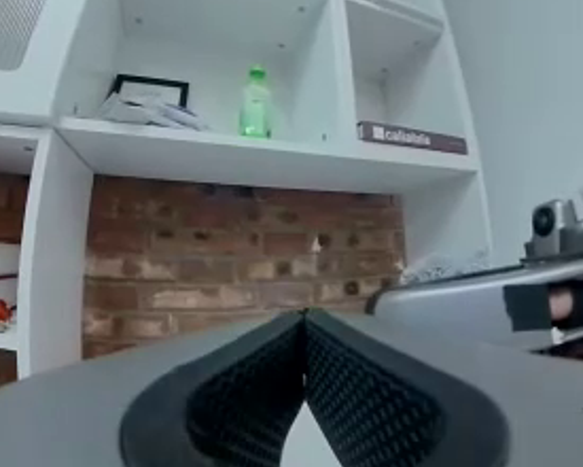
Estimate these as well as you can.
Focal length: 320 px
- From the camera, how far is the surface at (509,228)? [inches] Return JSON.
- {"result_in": 33.3}
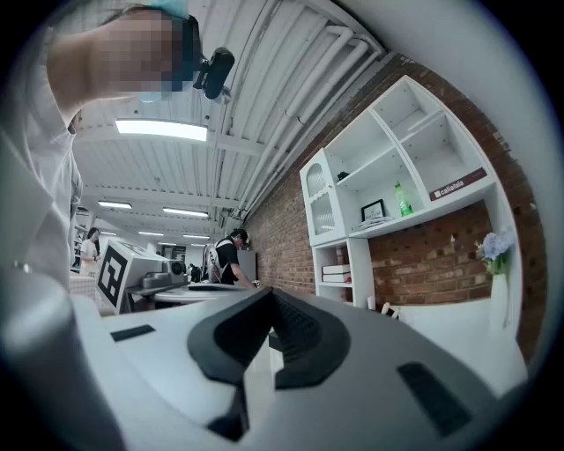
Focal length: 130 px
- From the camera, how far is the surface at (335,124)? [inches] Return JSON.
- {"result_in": 45.2}
